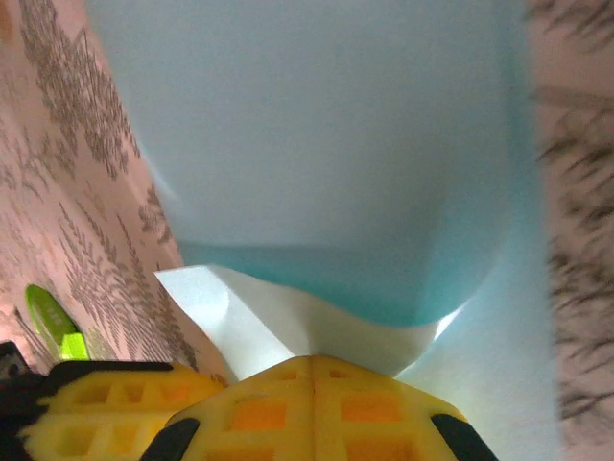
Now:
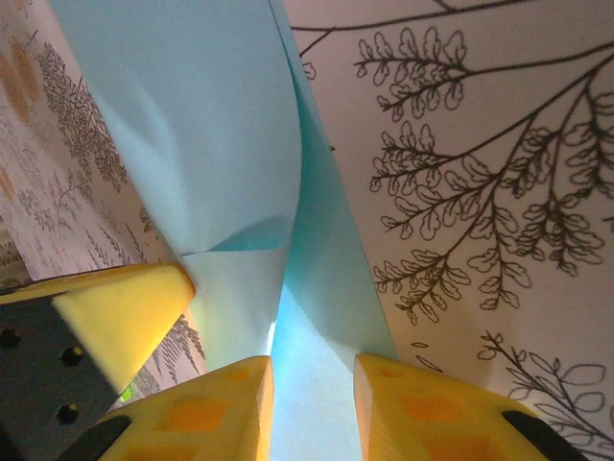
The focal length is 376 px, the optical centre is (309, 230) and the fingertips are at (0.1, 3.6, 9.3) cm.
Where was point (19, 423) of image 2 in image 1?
out of view
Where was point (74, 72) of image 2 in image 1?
[71, 24]
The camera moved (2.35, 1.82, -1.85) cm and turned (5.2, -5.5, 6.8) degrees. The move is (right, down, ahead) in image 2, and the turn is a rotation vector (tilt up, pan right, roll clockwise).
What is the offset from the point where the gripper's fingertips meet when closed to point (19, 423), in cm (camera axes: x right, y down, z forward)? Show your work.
In image 1: out of view, so can't triangulate
Estimated depth: about 10.7 cm
Right of the camera: about -8.4 cm
Down from the camera: about 5.6 cm
From the fingertips = (right, down, depth) - fingertips = (-8.4, 5.6, 10.7) - (0.1, 3.6, 9.3) = (-8.5, 2.0, 1.4) cm
Would closing now pinch that exact spot? no
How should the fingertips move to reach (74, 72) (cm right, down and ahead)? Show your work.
In image 1: (71, 24)
Lens distortion: small
With the camera's turn undone = (71, 24) rotated by (-5.2, 5.5, -6.8) degrees = (108, 100)
Parallax in x = 108 - 74 = 34 px
Pixels from centre = 108 - 309 = -201 px
Depth = (focal length * move right - pixels from centre * move ahead) / parallax = (376 * 2.35 - (-201) * (-1.85)) / 34 = (883.6 - 371.85) / 34 = 511.75 / 34 = 15.1 cm
Right of the camera: about -9.6 cm
Down from the camera: about -6.4 cm
From the fingertips = (right, down, depth) - fingertips = (-9.6, -6.4, 15.1) - (0.1, 3.6, 9.3) = (-9.7, -10.0, 5.8) cm
Would closing now pinch that exact spot? no
